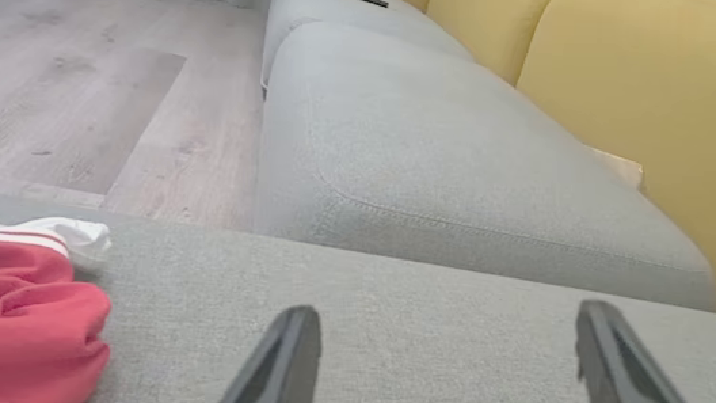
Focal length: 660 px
Input: Measure how far the spot at pixel (256,78) and the spot at pixel (406,310) are from each other.
Options: 3.04m | 2.15m
Output: 2.15m
Input: which is deeper the spot at pixel (632,388) or the spot at pixel (210,277)
Options: the spot at pixel (632,388) | the spot at pixel (210,277)
Output: the spot at pixel (210,277)
Input: how much behind the spot at pixel (646,27) is the spot at pixel (256,78)
Options: 1.26m | 0.79m | 0.50m
Output: 1.26m
Input: The spot at pixel (406,310) is how far from the camera?
Options: 0.78m | 0.41m
Output: 0.41m
Input: Give the depth of the spot at pixel (575,125) relative to the camera.
Options: 1.39m | 2.26m
Output: 1.39m
